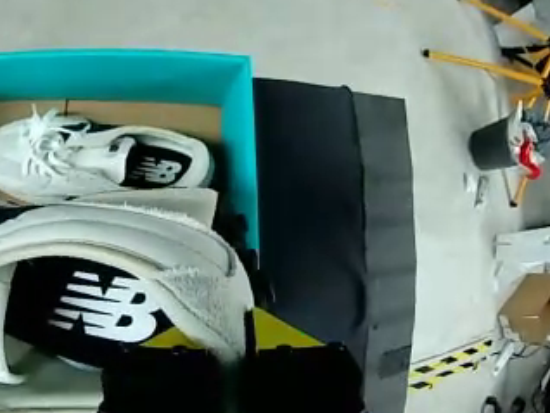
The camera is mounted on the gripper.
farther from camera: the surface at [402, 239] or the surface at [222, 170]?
My answer is the surface at [402, 239].
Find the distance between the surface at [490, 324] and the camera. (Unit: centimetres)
166.3 cm or so.
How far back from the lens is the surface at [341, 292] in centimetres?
About 52.1 cm from the camera.
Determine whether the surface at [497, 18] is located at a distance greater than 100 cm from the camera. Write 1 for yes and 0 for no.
1
